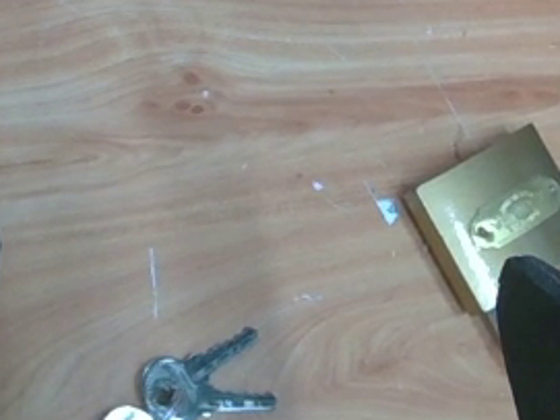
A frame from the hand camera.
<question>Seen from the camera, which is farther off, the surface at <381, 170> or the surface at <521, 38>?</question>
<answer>the surface at <521, 38></answer>
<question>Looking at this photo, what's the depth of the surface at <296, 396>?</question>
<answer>roughly 0.293 m</answer>
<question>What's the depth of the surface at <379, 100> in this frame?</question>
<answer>roughly 0.338 m</answer>
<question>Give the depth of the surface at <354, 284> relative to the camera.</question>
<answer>roughly 0.313 m</answer>
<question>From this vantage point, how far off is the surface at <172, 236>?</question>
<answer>roughly 0.287 m</answer>
